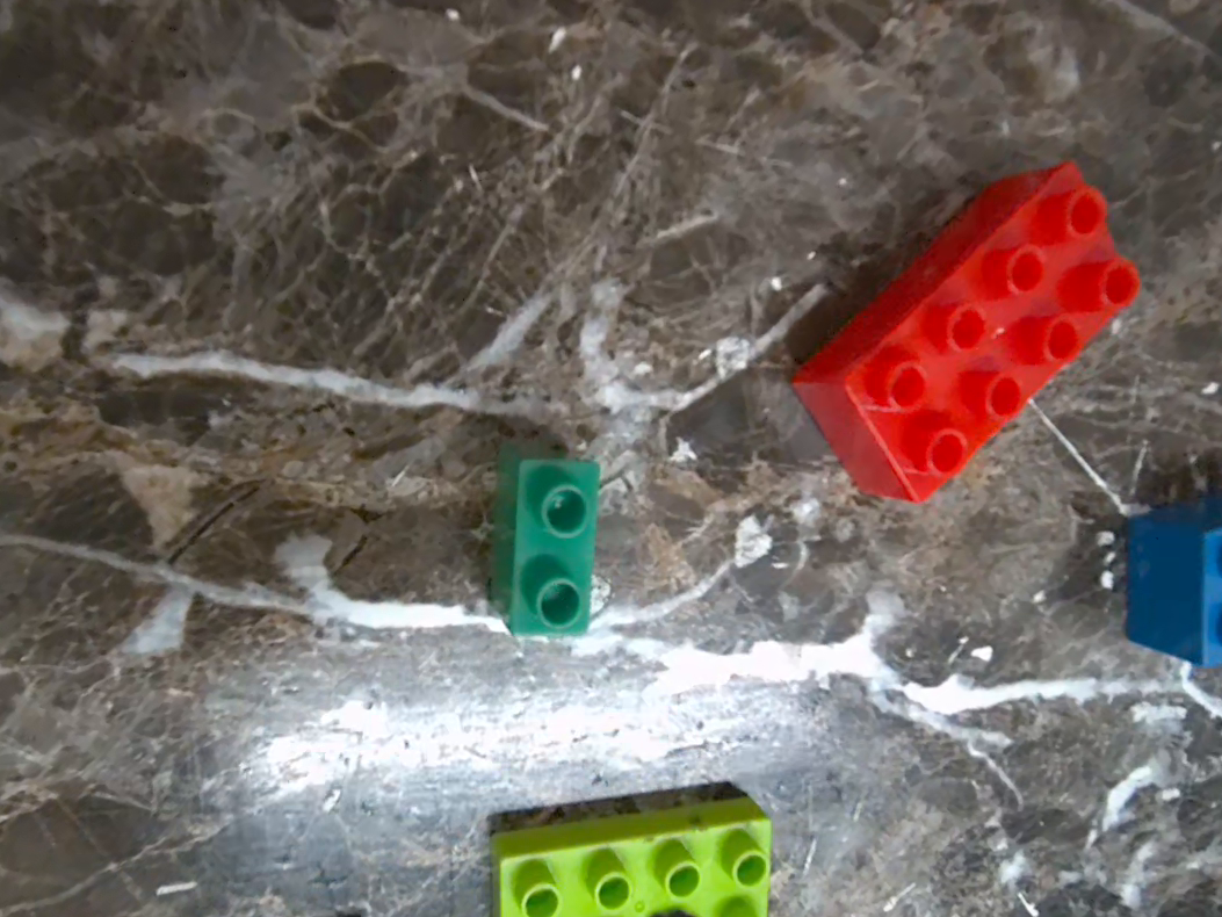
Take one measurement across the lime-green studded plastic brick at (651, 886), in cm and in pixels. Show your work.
Real size ≈ 6.3 cm
Opposite edges: (496, 916), (771, 864)
Size in the image = sqrt((771 - 496)^2 + (916 - 864)^2) = 280 px
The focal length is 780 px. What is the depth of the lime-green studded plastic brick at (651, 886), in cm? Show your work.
Depth = focal length * real size / size in the image = 780 * 6.3 / 280 = 17.6 cm
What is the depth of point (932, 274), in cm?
15.9
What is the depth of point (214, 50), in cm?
13.7
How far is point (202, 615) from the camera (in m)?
0.152
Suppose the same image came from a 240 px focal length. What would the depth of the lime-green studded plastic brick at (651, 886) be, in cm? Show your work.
Depth = focal length * real size / size in the image = 240 * 6.3 / 280 = 5.4 cm
